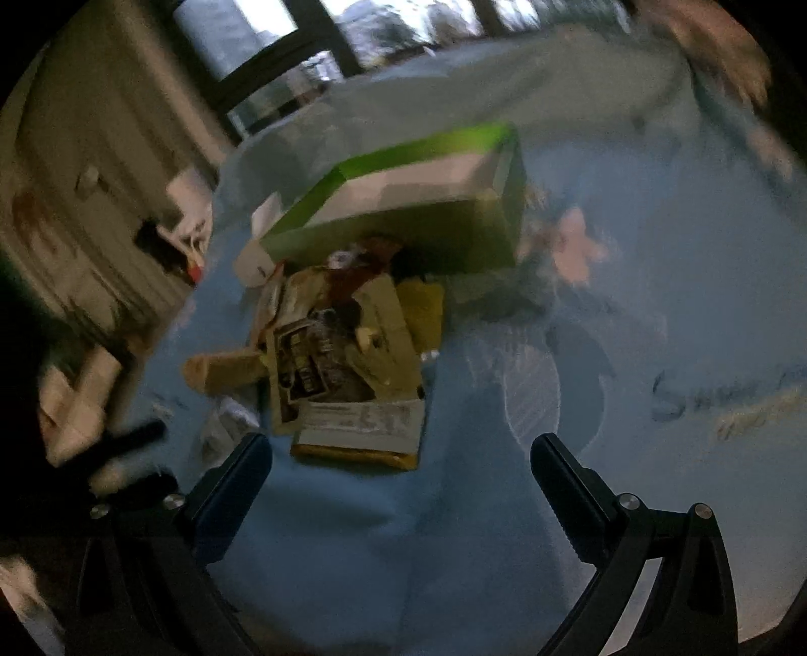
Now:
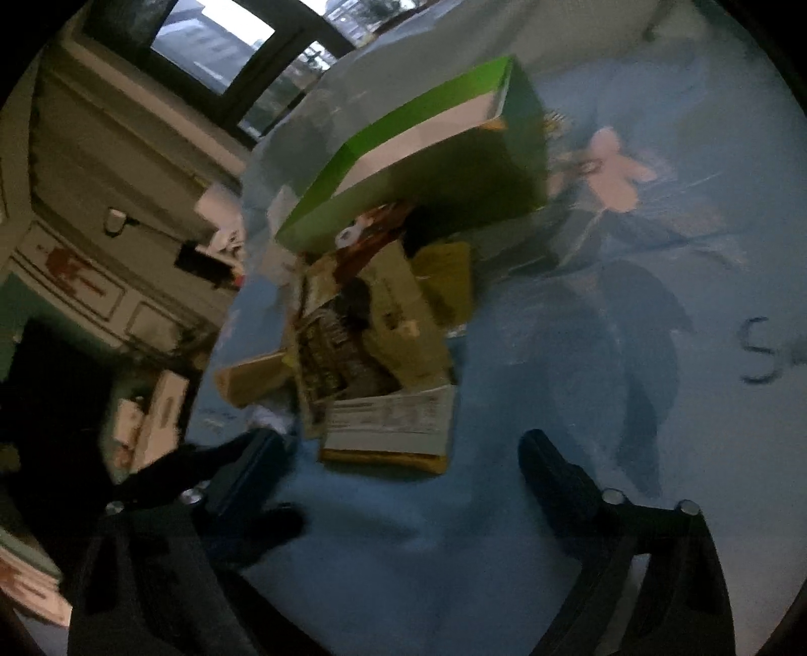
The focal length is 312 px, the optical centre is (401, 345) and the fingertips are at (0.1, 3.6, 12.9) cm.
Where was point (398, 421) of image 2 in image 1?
[375, 425]
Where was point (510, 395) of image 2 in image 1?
[470, 412]
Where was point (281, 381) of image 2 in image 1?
[254, 378]
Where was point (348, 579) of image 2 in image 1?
[317, 562]
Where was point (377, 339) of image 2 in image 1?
[360, 354]
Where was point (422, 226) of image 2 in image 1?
[405, 264]
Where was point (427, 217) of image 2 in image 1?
[409, 257]
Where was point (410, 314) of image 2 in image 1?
[393, 338]
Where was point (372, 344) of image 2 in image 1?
[355, 358]
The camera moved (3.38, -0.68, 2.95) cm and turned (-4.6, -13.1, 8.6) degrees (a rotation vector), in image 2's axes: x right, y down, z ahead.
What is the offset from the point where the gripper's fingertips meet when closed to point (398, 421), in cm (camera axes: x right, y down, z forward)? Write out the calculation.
In image 1: (375, 425)
Lens distortion: small
With the camera's turn undone = (375, 425) rotated by (4.6, 13.1, -8.6) degrees = (457, 397)
Disparity in x = 457 - 398 = 59 px
Pixels from centre = 457 - 401 = 56 px
Depth = (focal length × move right - pixels from centre × move ahead) / disparity = (312 × 3.38 - 56 × 2.95) / 59 = (1054.56 - 165.2) / 59 = 889.36 / 59 = 15.1 cm
Right of the camera ≈ -0.1 cm
Down from the camera ≈ 3.8 cm
From the fingertips = (right, down, depth) - fingertips = (-0.1, 3.8, 15.1) - (0.1, 3.6, 12.9) = (-0.2, 0.2, 2.2) cm
Would closing now pinch that exact spot? no
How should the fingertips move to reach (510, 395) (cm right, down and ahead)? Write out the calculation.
In image 1: (470, 412)
Lens distortion: small
With the camera's turn undone = (470, 412) rotated by (4.6, 13.1, -8.6) degrees = (557, 373)
Disparity in x = 557 - 510 = 47 px
Pixels from centre = 557 - 401 = 156 px
Depth = (focal length × move right - pixels from centre × move ahead) / disparity = (312 × 3.38 - 156 × 2.95) / 47 = (1054.56 - 460.2) / 47 = 594.36 / 47 = 12.6 cm
Right of the camera ≈ 4.6 cm
Down from the camera ≈ 2.2 cm
From the fingertips = (right, down, depth) - fingertips = (4.6, 2.2, 12.6) - (0.1, 3.6, 12.9) = (4.5, -1.4, -0.3) cm
Would closing now pinch that exact spot? maybe
